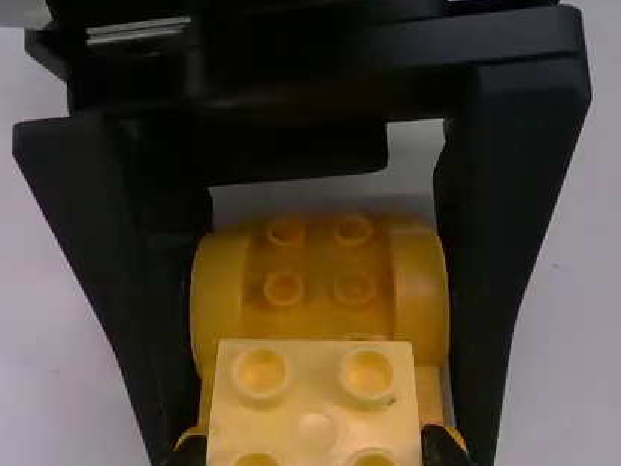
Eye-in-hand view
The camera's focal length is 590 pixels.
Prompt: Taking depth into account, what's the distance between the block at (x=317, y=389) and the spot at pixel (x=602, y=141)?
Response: 14.3 cm.

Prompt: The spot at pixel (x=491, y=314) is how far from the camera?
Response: 10.8 cm.

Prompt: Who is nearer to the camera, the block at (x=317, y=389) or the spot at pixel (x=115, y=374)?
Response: The block at (x=317, y=389).

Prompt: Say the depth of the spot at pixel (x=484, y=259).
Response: 10.4 cm.

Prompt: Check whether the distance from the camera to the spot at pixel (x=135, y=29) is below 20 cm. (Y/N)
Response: Y.

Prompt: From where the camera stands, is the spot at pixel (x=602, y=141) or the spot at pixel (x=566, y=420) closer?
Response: The spot at pixel (x=566, y=420).

